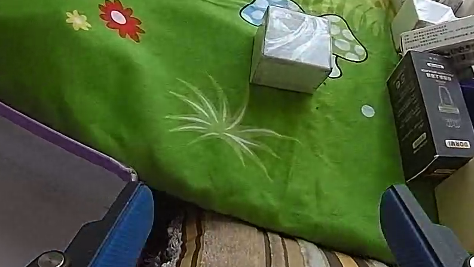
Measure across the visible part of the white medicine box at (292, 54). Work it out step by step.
True size ≈ 4.9 cm
Edges: (286, 89), (301, 12)
Size in the image = √((301 - 286)² + (89 - 12)²) = 78 px
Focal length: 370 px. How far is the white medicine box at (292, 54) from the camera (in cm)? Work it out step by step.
Distance from the camera = focal length · true size / size in the image = 370 · 4.9 / 78 = 23.2 cm
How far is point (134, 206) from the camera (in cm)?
9.4
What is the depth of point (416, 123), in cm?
22.1
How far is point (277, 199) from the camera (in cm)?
19.3
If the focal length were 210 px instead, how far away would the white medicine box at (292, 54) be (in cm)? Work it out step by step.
Distance from the camera = focal length · true size / size in the image = 210 · 4.9 / 78 = 13.2 cm
